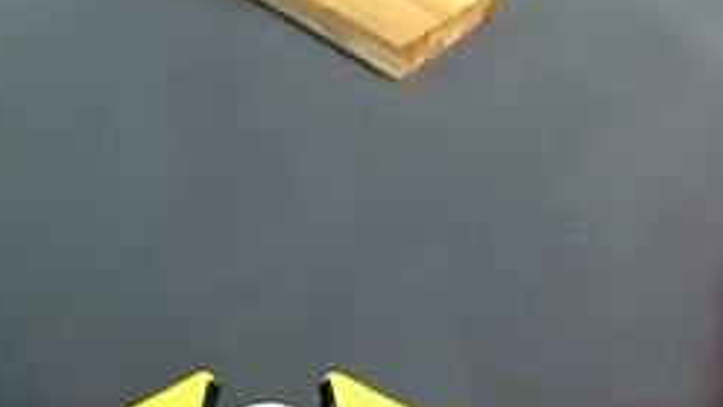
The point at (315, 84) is 0.0in above the work surface.
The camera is 5.2in above the work surface.
